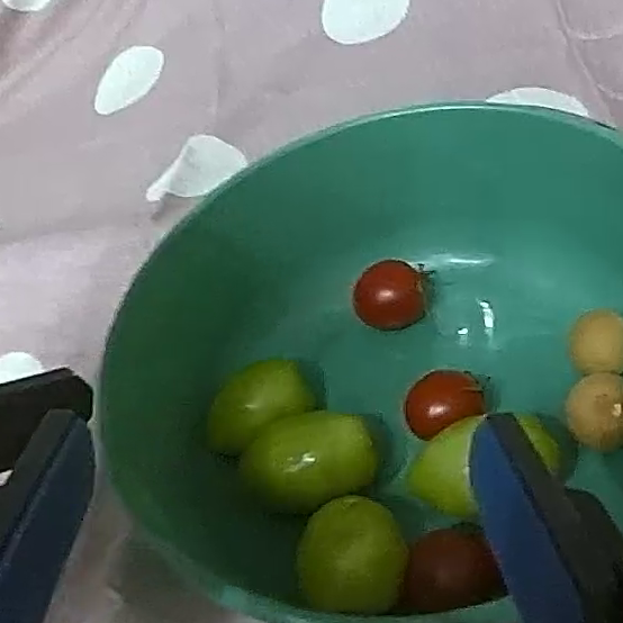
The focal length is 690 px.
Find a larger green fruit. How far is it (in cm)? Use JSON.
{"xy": [307, 460], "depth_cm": 23.3}
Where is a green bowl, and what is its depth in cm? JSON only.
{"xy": [539, 217], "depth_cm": 27.5}
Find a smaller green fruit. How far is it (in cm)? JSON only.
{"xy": [351, 547], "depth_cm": 20.1}
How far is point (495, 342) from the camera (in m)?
0.277
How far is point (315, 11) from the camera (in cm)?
51.7
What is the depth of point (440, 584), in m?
0.191
